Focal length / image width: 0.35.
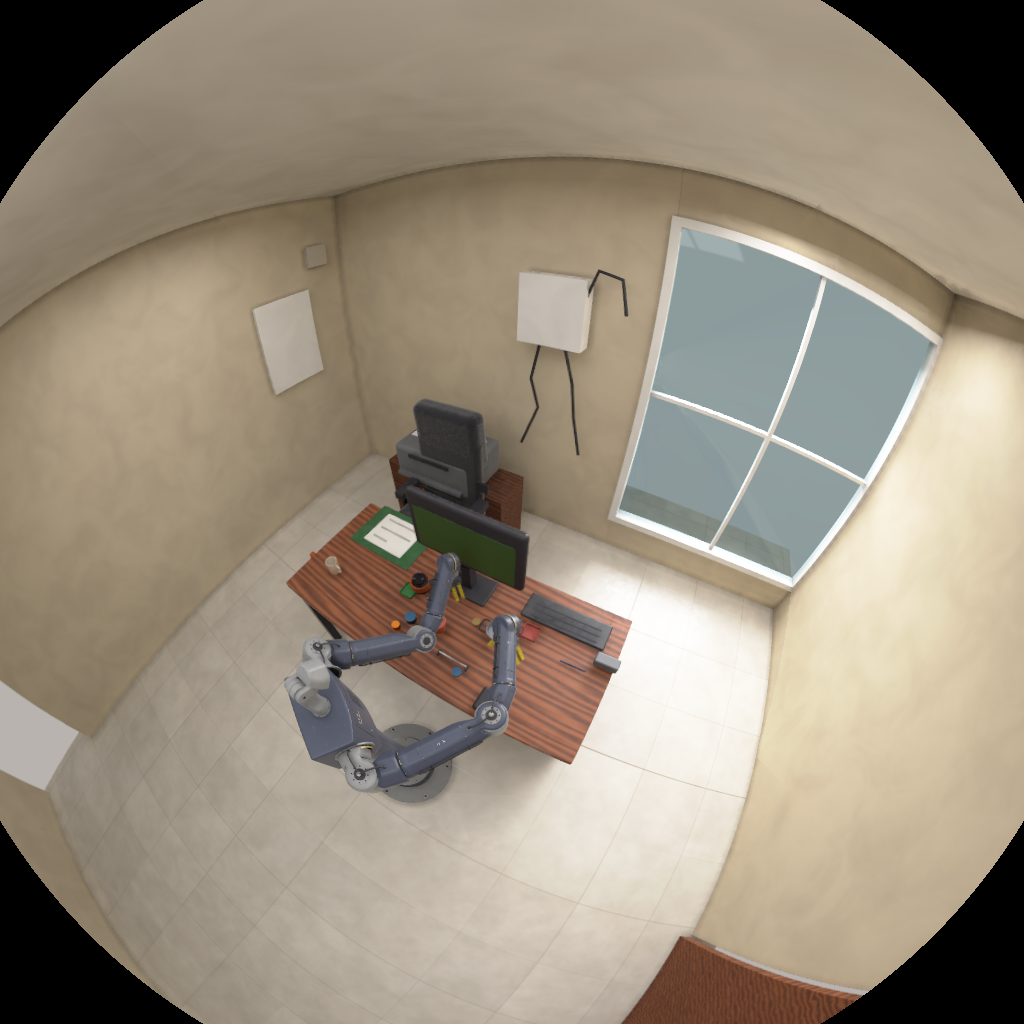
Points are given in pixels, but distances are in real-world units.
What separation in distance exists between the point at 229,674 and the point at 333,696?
7.191 ft

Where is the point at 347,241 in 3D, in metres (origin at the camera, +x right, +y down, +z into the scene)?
(-1.499, -2.466, 2.394)

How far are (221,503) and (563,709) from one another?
3.15m

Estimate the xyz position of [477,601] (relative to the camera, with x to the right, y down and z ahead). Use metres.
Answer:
(-0.185, 0.481, 1.890)

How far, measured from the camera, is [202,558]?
7.899ft

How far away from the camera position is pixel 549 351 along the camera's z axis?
2350mm

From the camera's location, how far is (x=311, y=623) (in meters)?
2.51

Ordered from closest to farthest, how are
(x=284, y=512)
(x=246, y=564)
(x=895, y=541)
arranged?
(x=895, y=541) < (x=246, y=564) < (x=284, y=512)

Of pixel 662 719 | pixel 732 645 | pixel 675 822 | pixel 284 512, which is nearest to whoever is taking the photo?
pixel 675 822

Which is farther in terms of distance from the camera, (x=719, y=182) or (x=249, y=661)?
(x=249, y=661)

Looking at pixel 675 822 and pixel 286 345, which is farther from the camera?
pixel 286 345

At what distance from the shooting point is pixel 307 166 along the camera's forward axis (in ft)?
3.49

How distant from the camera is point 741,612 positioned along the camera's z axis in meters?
2.66

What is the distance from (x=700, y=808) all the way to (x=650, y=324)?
10.254 feet

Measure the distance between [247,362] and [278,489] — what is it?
1.30 metres

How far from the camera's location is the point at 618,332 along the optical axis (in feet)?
6.66

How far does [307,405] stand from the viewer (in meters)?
3.03

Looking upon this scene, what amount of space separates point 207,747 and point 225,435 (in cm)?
252.5

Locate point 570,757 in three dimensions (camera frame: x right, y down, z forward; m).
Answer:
(0.257, 1.081, 1.319)

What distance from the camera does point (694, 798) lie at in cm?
161.5

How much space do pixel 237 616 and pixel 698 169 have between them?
4582 millimetres

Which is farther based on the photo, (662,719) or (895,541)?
(662,719)

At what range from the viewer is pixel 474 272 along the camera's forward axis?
7.171 feet
